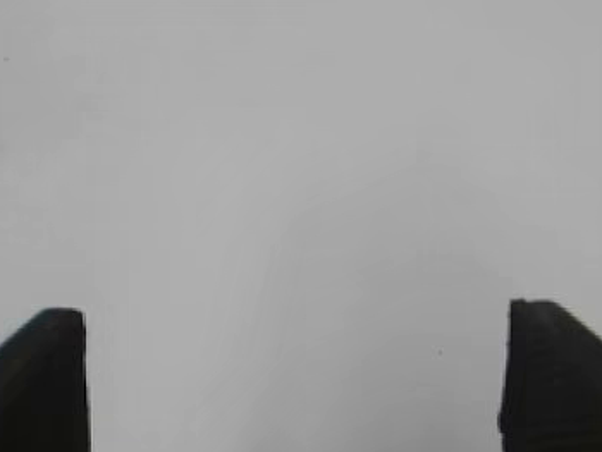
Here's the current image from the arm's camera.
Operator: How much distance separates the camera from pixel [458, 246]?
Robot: 0.423 m
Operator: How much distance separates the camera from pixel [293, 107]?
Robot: 0.467 m
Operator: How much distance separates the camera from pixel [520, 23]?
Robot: 0.516 m
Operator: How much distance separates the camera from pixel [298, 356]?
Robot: 0.385 m
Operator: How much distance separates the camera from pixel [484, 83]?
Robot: 0.486 m
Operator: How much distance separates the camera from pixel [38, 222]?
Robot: 0.416 m
